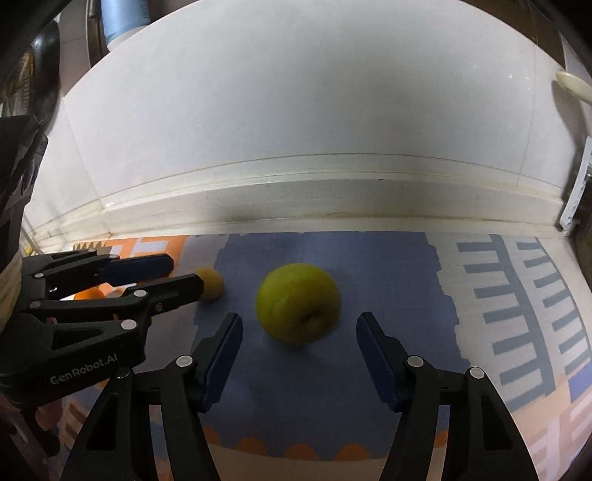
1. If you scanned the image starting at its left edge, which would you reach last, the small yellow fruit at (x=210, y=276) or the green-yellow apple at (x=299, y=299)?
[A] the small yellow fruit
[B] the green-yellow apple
[B]
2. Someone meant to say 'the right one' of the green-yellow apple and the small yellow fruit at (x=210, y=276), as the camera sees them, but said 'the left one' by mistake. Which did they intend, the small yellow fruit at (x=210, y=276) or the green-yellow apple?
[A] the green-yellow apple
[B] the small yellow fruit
[A]
